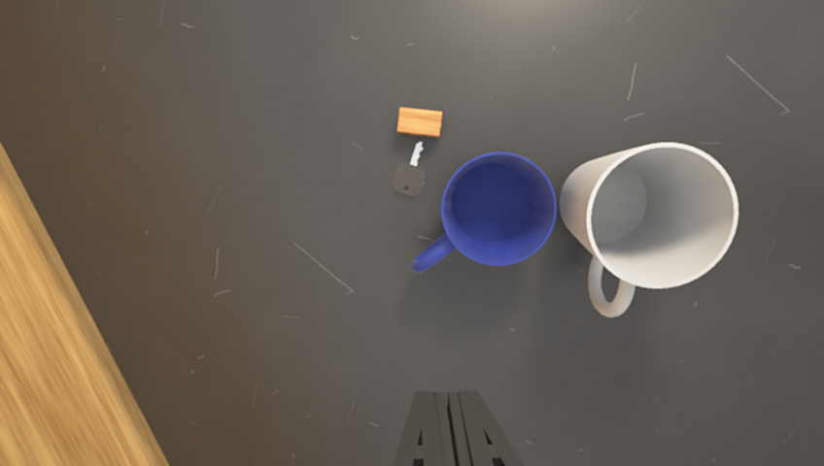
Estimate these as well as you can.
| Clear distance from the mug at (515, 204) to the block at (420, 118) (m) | 0.03 meters |
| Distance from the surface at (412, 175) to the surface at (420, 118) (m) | 0.05 meters |
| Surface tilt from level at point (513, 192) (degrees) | 0° |
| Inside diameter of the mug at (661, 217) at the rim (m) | 0.09 meters |
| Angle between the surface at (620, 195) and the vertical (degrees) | 90° |
